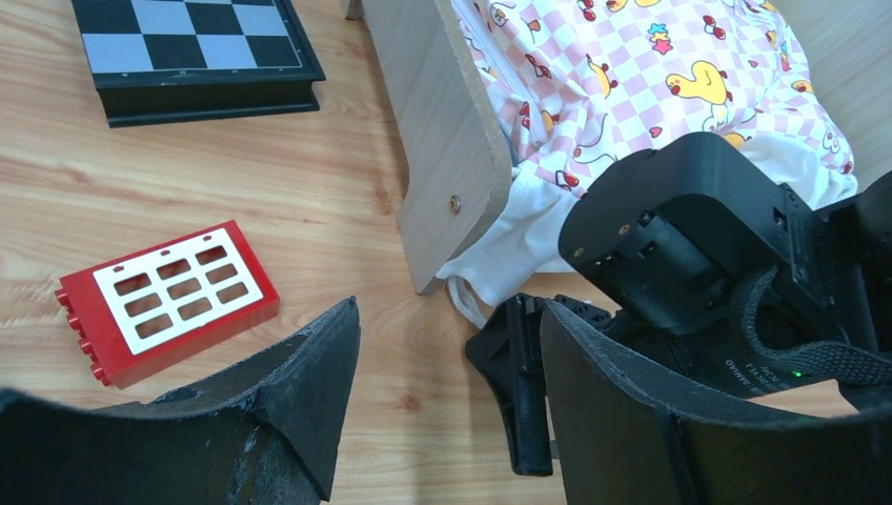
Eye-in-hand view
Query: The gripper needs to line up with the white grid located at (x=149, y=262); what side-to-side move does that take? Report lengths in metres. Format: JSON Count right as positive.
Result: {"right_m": -0.177}
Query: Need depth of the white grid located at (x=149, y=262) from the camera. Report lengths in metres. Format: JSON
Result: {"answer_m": 0.264}
